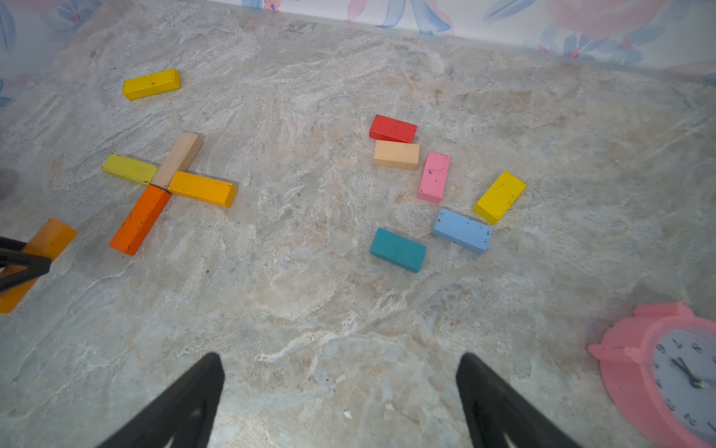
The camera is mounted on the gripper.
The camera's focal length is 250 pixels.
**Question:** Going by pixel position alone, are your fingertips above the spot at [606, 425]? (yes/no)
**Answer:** Yes.

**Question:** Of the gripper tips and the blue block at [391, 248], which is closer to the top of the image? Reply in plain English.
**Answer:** The blue block at [391, 248] is nearer the top of the image than the gripper tips.

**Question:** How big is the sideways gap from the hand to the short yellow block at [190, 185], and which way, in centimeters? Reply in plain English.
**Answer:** It's 21.0 cm to the left.

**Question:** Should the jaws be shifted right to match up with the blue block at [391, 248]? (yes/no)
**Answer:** yes

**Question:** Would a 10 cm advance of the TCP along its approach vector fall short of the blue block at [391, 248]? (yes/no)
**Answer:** yes

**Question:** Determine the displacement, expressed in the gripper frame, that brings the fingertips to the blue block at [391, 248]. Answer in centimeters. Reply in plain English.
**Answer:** Move the gripper 5.5 cm to the right, 6.7 cm down and 19.0 cm forward.

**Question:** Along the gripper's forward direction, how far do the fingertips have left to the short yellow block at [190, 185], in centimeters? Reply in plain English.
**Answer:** Roughly 26.4 cm.

